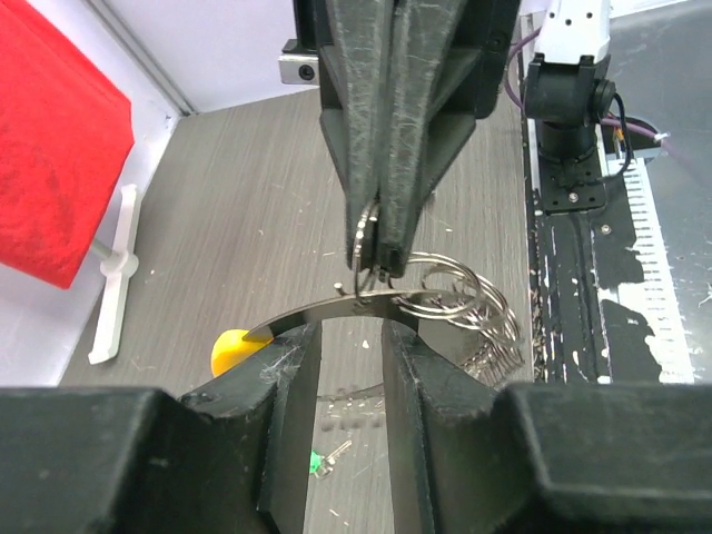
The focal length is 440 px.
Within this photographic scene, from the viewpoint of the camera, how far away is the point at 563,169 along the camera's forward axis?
0.541 m

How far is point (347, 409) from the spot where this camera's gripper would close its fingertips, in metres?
0.378

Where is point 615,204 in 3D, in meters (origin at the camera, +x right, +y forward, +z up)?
(0.303, 0.504, 0.076)

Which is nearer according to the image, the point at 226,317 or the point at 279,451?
the point at 279,451

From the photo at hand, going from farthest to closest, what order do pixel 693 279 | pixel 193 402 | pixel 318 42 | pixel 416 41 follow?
pixel 693 279
pixel 318 42
pixel 416 41
pixel 193 402

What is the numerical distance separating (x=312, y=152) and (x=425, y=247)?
0.293m

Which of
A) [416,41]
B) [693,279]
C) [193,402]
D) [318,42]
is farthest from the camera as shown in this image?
[693,279]

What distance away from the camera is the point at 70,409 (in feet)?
0.113

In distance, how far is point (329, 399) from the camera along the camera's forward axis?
504mm

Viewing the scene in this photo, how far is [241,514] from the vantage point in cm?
6.3

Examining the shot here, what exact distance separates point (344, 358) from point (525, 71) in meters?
0.509

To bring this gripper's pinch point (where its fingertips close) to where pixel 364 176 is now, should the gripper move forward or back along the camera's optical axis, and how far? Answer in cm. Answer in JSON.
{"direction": "back", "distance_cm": 5.3}

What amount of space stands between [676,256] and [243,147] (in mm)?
695

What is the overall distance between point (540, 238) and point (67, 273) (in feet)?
2.001

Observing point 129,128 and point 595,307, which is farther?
point 129,128

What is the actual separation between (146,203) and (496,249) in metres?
0.663

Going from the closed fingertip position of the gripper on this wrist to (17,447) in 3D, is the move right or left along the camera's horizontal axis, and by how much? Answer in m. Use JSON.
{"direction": "left", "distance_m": 0.024}

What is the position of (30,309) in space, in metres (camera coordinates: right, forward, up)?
(-0.506, 0.668, -0.063)

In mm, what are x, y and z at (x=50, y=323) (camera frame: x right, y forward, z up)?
(-492, 694, -87)

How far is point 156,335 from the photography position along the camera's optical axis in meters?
0.659

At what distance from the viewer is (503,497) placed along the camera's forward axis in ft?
0.123

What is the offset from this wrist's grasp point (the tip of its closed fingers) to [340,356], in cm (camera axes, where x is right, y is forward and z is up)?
(-1.7, 38.6, -9.0)

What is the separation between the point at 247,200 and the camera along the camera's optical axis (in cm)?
73.8

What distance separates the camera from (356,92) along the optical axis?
96 millimetres

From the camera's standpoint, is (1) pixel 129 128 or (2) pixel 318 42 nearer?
(2) pixel 318 42

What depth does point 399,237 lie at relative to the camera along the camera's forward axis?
0.095m

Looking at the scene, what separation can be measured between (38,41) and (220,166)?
321 millimetres
